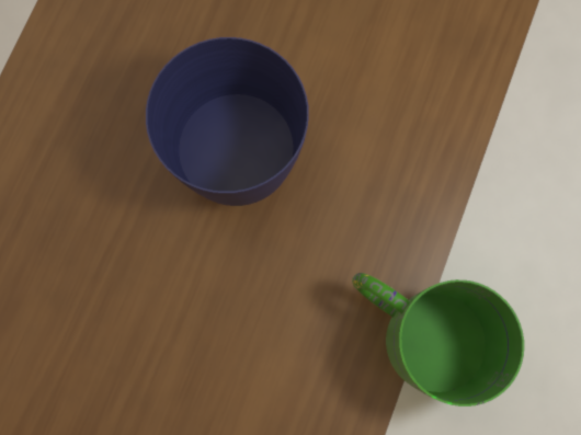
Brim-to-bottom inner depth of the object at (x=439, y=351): 7.1cm
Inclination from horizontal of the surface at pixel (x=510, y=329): 89 deg
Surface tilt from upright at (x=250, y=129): 90 deg
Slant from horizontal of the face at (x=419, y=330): 0 deg
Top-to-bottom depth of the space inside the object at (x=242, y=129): 8.0cm
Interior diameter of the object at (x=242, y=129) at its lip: 10.3cm
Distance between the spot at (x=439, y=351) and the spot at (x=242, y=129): 21.8cm
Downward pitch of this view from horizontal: 79 deg
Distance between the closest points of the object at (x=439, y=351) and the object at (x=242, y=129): 8.1cm
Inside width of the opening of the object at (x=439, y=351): 7.4cm
